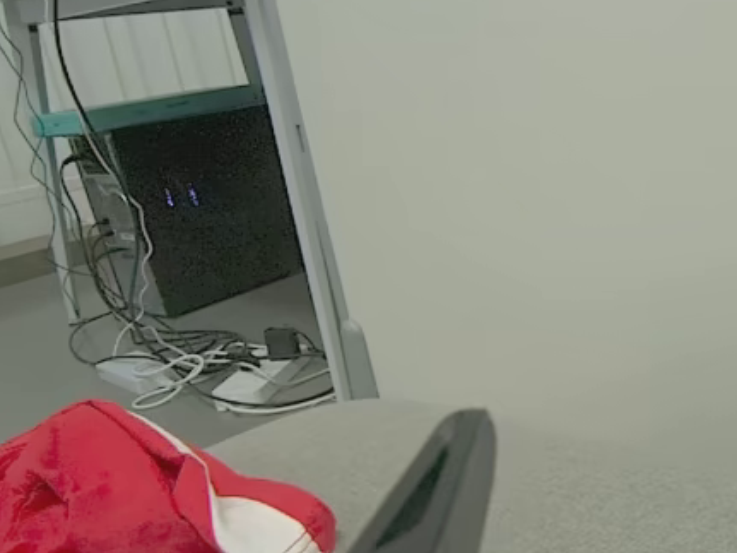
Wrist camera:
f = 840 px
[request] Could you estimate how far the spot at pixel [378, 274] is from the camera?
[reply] The estimated depth of the spot at pixel [378, 274] from the camera is 46 inches.
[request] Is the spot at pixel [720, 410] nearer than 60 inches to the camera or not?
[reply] yep
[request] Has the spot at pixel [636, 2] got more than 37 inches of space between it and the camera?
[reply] nope
